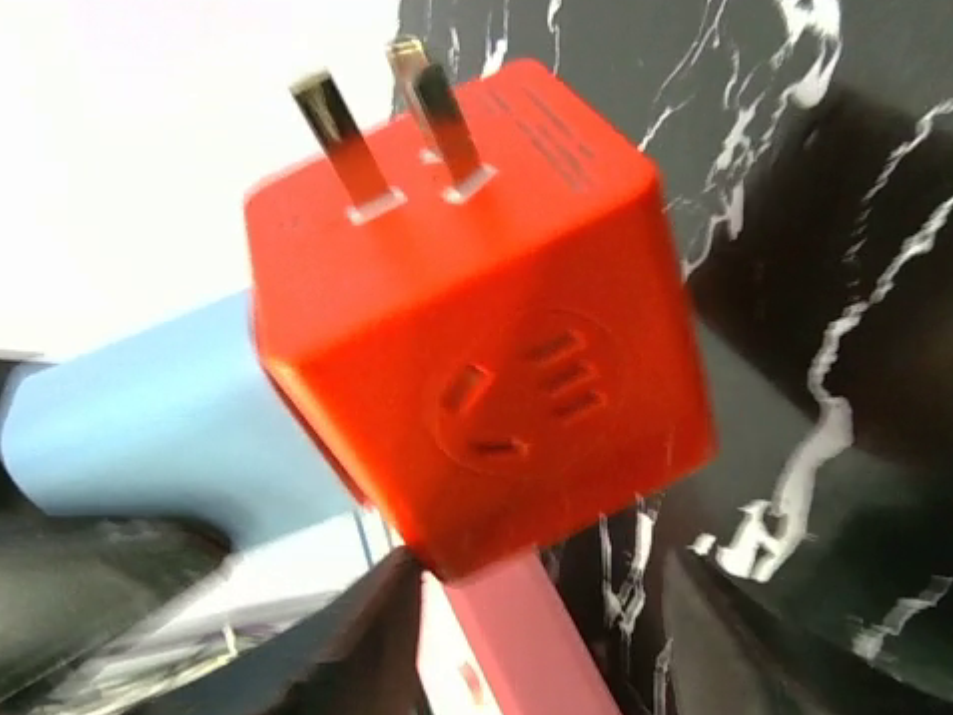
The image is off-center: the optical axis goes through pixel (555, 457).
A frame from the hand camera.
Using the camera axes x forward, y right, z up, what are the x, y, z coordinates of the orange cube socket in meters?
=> (0.107, -0.010, 0.015)
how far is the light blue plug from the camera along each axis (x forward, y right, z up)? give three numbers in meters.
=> (0.117, -0.058, 0.006)
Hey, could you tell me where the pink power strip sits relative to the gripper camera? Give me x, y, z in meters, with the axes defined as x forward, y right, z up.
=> (0.207, -0.010, -0.062)
